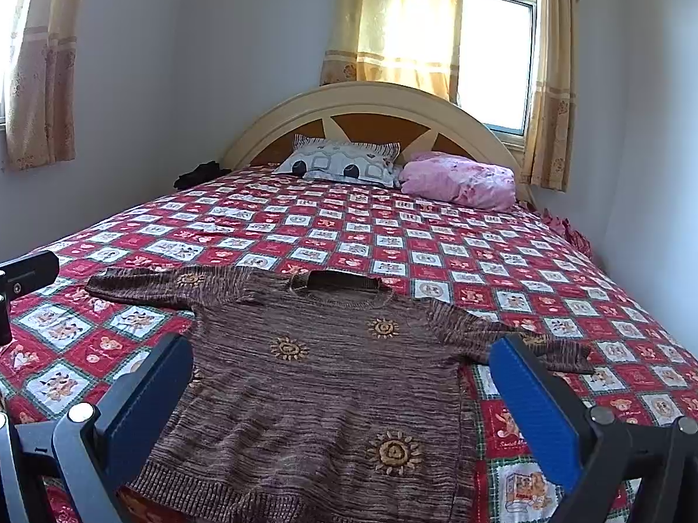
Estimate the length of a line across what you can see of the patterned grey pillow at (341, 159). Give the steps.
Actual span ~ 53.0 cm
Edges: (291, 155), (393, 165)
Span in pixels = sqrt((393 - 291)**2 + (165 - 155)**2) = 102 px
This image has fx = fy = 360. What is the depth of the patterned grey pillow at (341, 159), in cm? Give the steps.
Depth = focal length * actual span / span in pixels = 360 * 53.0 / 102 = 187.1 cm
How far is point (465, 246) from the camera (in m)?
1.007
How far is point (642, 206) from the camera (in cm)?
154.6
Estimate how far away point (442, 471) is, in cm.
29.2
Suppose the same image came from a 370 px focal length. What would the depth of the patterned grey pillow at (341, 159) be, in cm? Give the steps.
Depth = focal length * actual span / span in pixels = 370 * 53.0 / 102 = 192.3 cm
